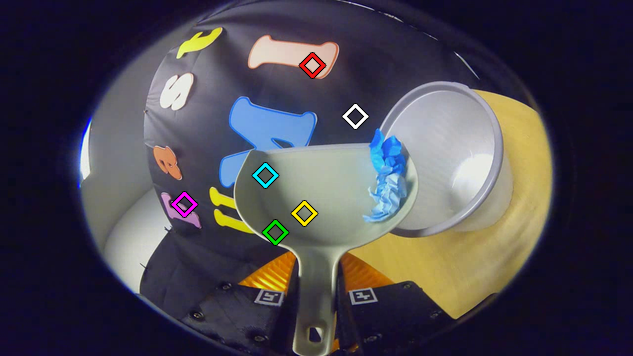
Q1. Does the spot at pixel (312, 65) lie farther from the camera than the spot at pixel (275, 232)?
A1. Yes

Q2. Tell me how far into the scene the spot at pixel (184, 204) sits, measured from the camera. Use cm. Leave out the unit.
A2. 74.0

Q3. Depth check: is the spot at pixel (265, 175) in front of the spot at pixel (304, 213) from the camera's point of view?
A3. No

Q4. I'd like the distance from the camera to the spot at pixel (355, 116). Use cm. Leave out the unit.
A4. 52.4

